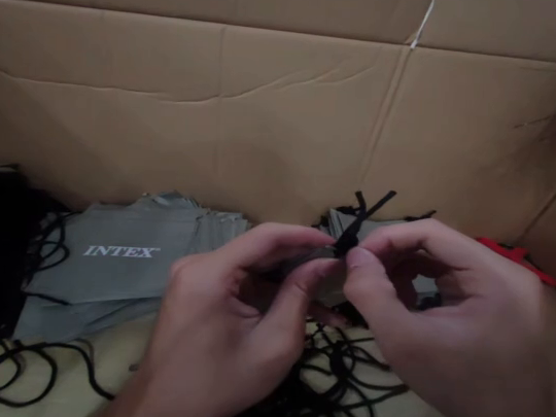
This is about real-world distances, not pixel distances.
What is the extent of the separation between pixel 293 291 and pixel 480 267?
0.294ft

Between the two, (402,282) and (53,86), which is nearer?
(402,282)

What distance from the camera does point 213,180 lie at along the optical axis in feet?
1.845

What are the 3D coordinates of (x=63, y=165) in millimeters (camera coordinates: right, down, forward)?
(-352, -96, 533)

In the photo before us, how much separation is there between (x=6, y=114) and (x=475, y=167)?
29.72 inches

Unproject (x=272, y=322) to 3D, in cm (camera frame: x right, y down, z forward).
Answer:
(-0.3, 7.0, 16.7)

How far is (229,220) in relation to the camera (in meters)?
0.552

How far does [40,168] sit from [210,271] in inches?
21.37

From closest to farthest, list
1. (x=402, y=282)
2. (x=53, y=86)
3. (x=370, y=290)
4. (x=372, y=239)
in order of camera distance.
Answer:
(x=370, y=290) < (x=372, y=239) < (x=402, y=282) < (x=53, y=86)

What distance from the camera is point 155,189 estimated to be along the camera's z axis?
0.576 meters

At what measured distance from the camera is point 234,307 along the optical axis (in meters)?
0.159

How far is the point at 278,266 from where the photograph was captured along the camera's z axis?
0.203 metres

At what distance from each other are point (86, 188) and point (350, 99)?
482mm

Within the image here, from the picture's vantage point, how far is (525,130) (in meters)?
0.499

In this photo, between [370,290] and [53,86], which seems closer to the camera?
[370,290]

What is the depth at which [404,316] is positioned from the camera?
0.506 feet

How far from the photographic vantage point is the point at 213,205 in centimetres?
60.4

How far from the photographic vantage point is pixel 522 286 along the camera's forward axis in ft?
0.468

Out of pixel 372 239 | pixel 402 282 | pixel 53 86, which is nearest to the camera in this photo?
pixel 372 239

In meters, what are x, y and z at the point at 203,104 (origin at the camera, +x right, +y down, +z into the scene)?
(-0.110, -0.201, 0.456)

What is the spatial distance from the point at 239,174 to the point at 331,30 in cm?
31.4

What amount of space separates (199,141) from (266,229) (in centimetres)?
38.5
